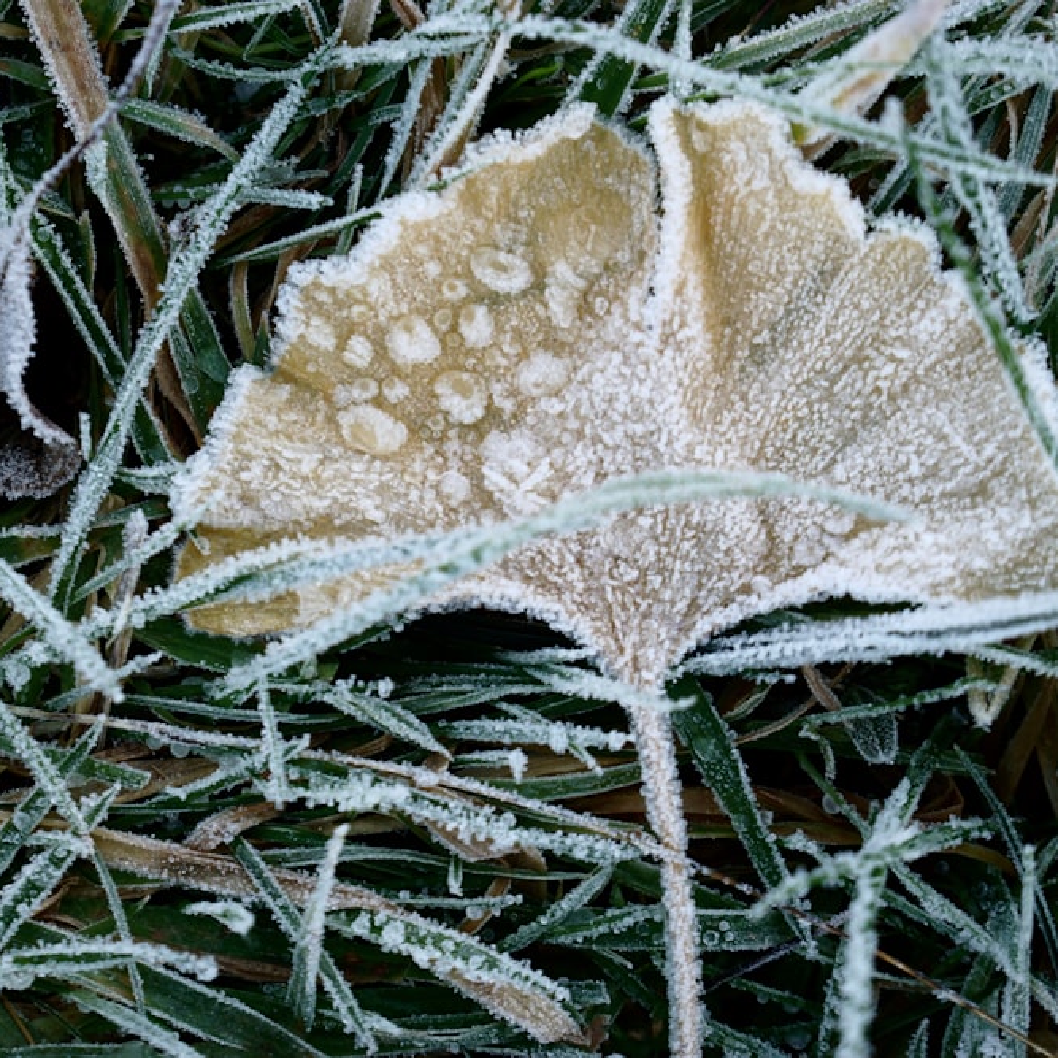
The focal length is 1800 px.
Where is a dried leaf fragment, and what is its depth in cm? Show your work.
Position in the image: (638, 383)
Edges: (232, 389), (1057, 408)
Apparent size = sqrt((1057 - 232)**2 + (408 - 389)**2) = 825 px
True size ~ 6.1 cm
Depth = focal length * true size / apparent size = 1800 * 6.1 / 825 = 13.3 cm
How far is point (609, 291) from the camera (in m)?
0.13
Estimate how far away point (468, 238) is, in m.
0.13
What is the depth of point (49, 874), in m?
0.14
